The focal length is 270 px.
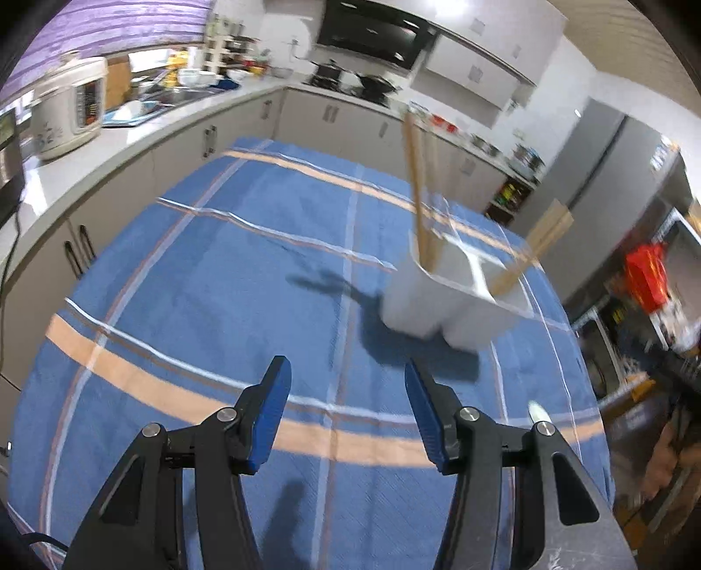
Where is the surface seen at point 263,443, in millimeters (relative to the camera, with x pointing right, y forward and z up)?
(-28, 76, -50)

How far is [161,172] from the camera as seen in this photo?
2.087 ft

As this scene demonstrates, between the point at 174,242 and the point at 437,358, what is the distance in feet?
1.113

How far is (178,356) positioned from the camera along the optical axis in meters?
0.198

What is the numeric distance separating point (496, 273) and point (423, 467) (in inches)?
9.09

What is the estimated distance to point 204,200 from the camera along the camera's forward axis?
1.103 feet

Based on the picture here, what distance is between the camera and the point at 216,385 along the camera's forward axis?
0.643 feet

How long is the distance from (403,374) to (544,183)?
2061mm

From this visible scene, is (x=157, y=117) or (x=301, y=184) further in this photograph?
(x=157, y=117)

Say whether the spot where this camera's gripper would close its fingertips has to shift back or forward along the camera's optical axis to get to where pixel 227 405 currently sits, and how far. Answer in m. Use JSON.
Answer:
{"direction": "forward", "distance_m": 0.059}

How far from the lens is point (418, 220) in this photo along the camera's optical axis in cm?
24.8

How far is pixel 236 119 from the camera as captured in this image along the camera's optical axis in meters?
1.030

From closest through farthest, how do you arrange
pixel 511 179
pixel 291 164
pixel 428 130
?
pixel 291 164
pixel 428 130
pixel 511 179

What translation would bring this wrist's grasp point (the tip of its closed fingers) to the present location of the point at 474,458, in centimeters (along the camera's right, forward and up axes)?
(3.4, -7.4, -1.0)

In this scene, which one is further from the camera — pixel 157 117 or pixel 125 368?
pixel 157 117

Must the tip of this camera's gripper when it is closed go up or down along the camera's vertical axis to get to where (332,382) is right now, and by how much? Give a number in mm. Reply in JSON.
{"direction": "down", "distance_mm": 46}

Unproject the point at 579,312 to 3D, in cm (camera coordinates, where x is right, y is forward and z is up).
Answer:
(149.7, 127.0, -12.9)

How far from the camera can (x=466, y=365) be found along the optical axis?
0.299 metres

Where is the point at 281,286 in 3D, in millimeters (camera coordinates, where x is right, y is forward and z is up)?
(-74, 286, 6)

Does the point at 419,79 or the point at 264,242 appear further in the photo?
the point at 419,79

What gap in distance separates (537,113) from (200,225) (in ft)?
10.275

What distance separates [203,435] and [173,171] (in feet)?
3.165

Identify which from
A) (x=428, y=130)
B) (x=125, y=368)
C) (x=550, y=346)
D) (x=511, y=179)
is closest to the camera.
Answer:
(x=125, y=368)

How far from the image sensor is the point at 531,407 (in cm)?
28.5

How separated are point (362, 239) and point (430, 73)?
244.1 cm

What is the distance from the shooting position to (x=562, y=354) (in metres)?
0.386

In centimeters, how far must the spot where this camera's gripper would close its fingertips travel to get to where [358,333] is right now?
15.0
